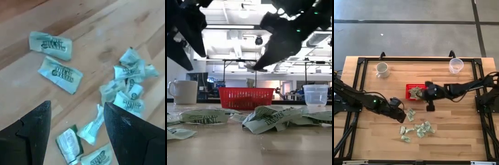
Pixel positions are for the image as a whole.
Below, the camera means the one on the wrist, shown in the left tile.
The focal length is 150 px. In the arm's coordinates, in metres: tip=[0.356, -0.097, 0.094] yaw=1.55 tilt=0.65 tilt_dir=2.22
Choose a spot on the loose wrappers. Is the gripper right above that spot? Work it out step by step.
Loose wrappers: at (60, 73)
Where the gripper would land: (37, 101)
Error right in the image ≈ 0.029 m
Error up in the image ≈ 0.036 m
Image right, in the arm's axes = (cos(yaw), sin(yaw)) = (cos(1.55), sin(1.55)) = (0.021, 1.000)
Image up, in the arm's axes = (-sin(yaw), cos(yaw)) = (-1.000, 0.021)
Move = error right × image right + error up × image up = 0.029 × (0.021, 1.000) + 0.036 × (-1.000, 0.021) = (-0.035, 0.030) m
Goal = tip + move = (0.356, -0.097) + (-0.035, 0.030) = (0.321, -0.067) m
Distance to move = √((-0.035)² + 0.030²) = 0.046 m
Lined up (within 0.02 m)? 0.046 ≥ 0.02, so no
